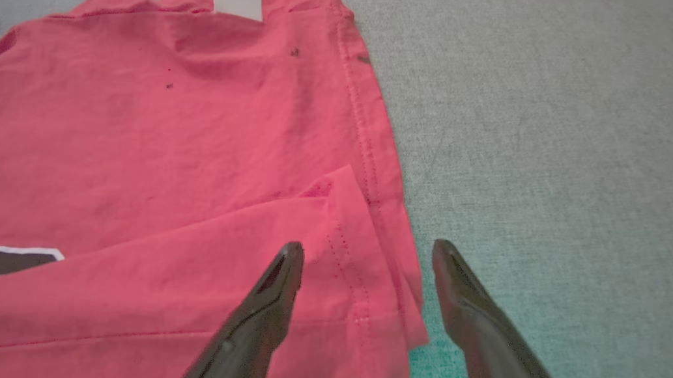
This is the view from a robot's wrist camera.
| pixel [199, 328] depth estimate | 112 mm |
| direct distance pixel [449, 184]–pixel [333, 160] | 58 mm |
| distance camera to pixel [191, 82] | 175 mm |
